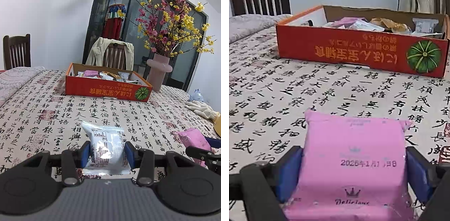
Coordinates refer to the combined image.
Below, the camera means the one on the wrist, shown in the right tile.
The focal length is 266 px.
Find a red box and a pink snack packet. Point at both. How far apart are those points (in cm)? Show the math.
Red box: pixel (360, 49), depth ≈ 44.6 cm
Pink snack packet: pixel (355, 171), depth ≈ 11.9 cm
Offset in the image plane ≈ 10.6 cm
Depth offset = 44.6 − 11.9 = 32.7 cm
Distance = √(offset in the image plane² + depth offset²) = √(10.6² + 32.7²) = 34.4 cm
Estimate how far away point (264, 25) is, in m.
0.720
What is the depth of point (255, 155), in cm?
26.1
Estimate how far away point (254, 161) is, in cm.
25.2
